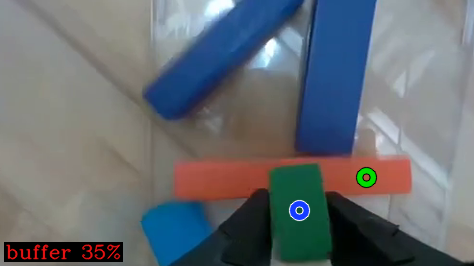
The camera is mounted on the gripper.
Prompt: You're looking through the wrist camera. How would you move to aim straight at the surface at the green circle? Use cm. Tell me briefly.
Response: Approximately 2.7 cm right and 0.3 cm up.

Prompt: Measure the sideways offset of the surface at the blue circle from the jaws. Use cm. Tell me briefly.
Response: It's 0.3 cm left.

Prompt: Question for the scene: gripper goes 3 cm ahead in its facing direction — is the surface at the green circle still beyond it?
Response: no

